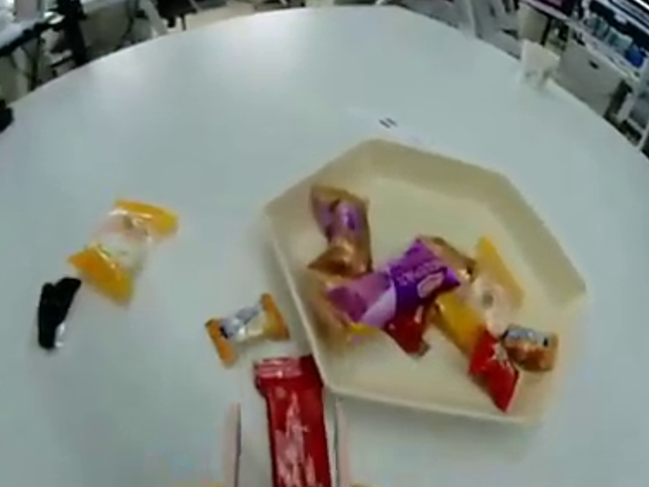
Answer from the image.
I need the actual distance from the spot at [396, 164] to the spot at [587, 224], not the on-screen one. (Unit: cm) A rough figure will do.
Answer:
22 centimetres.
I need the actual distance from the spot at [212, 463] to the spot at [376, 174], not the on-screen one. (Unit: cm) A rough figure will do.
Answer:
23 centimetres.
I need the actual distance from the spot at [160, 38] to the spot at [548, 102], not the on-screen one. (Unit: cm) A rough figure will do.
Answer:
68 centimetres.
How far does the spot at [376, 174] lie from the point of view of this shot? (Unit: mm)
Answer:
277 millimetres.
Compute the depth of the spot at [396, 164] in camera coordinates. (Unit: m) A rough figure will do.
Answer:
0.28 metres.
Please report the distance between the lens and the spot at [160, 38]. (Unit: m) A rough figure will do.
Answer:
0.55 metres.
